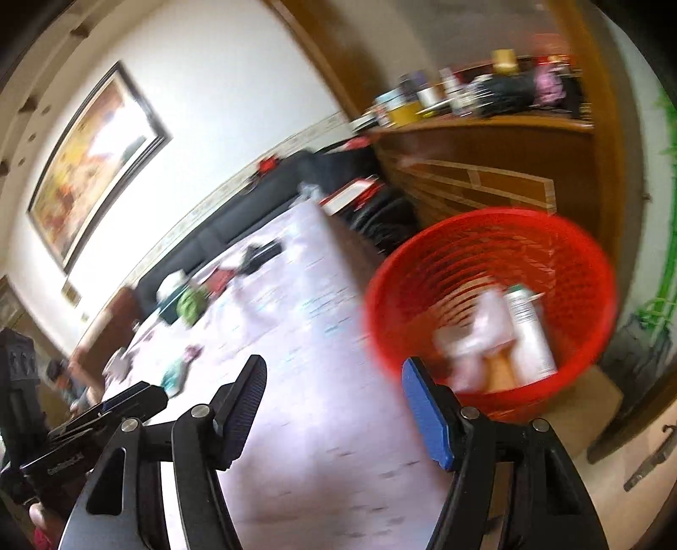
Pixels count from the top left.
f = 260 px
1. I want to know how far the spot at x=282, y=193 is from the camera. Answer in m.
Roughly 1.496m from the viewpoint.
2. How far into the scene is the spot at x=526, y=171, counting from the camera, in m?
Approximately 0.327m.
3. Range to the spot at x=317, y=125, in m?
Estimated at 1.512m.
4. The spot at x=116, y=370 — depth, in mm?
545mm.
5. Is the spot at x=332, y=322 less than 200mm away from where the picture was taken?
No.
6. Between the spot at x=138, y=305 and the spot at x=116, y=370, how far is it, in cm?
It comes to 159.0cm.
